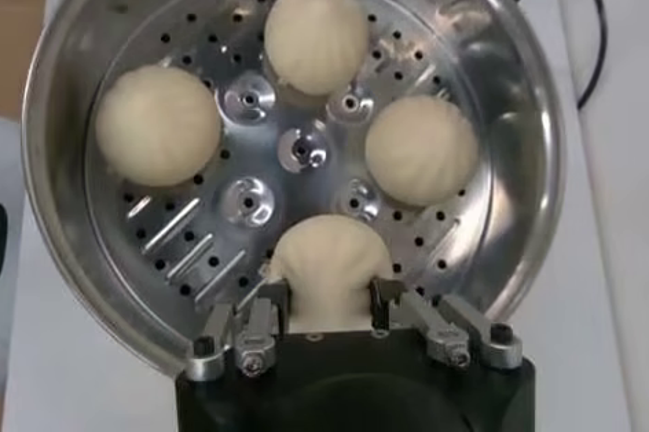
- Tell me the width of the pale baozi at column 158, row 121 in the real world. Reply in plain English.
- For the pale baozi at column 158, row 121, the width is 73 millimeters.
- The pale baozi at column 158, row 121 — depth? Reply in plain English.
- From the lens, the pale baozi at column 158, row 121 is about 263 millimeters away.
